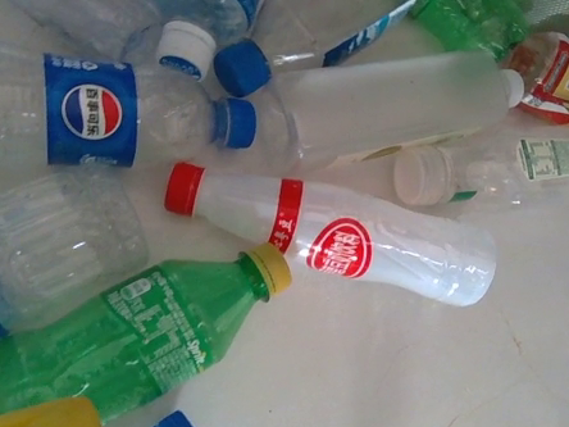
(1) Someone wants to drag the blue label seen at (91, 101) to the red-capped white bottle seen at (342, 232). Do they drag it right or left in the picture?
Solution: right
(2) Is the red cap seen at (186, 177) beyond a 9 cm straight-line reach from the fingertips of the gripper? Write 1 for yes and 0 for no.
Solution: 1
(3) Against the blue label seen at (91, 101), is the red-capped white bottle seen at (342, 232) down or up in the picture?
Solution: down
